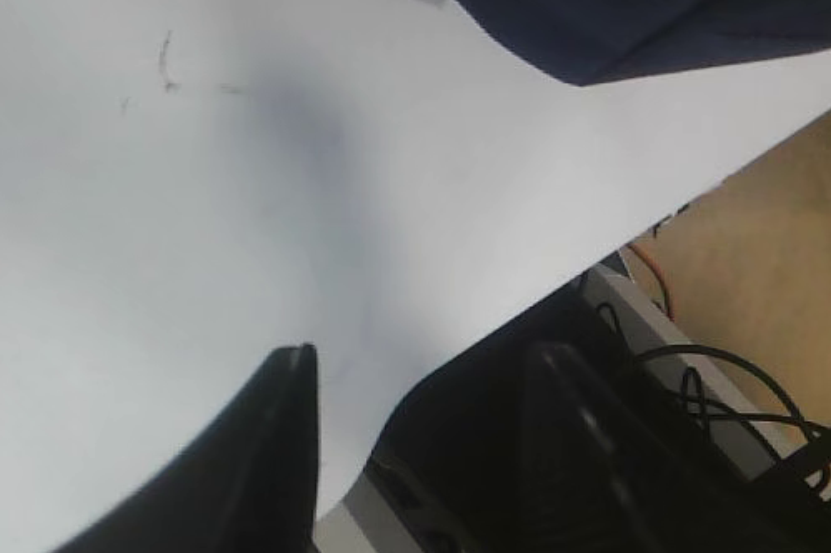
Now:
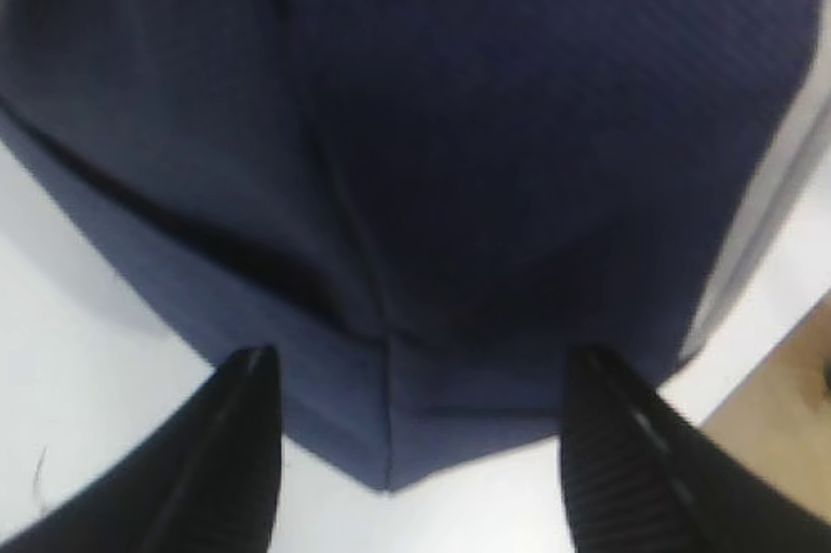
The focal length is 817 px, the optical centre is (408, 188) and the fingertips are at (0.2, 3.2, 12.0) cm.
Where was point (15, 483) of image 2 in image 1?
[143, 54]
